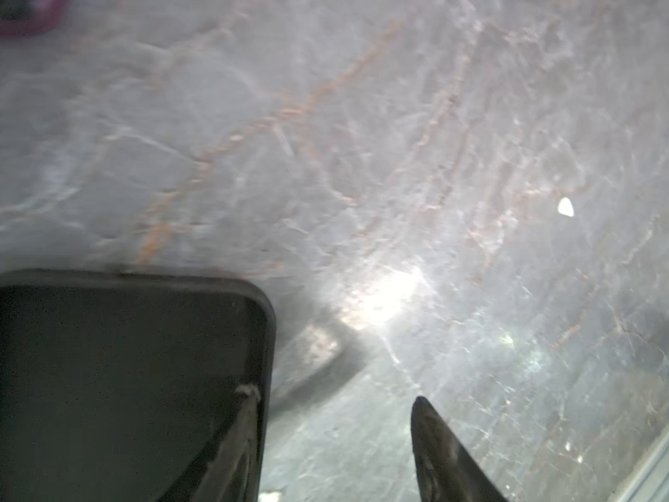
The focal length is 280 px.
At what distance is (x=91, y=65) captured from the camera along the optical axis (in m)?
0.071

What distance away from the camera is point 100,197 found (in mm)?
76

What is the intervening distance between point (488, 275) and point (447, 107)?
7.4 cm

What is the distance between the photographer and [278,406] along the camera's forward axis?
0.104 meters

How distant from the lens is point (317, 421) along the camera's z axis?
111 mm

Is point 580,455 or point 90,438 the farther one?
point 580,455

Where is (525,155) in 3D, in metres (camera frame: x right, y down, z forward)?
(0.091, -0.042, 0.133)

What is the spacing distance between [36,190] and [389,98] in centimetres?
10.9

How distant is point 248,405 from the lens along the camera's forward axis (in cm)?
8.8

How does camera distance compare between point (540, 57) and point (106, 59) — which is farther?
point (540, 57)

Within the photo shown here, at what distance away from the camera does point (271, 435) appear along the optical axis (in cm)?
10.4

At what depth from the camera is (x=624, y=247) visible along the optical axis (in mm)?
177

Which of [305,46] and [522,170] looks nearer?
[305,46]

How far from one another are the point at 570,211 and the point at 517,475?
0.475ft

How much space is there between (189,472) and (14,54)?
0.100 meters

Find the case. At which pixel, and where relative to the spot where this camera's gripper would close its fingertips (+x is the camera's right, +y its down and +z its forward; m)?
(96, 382), offset (-0.067, -0.015, -0.014)

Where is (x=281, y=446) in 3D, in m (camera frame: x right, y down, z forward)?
(-0.020, 0.069, 0.106)

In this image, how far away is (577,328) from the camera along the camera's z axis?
0.169 metres
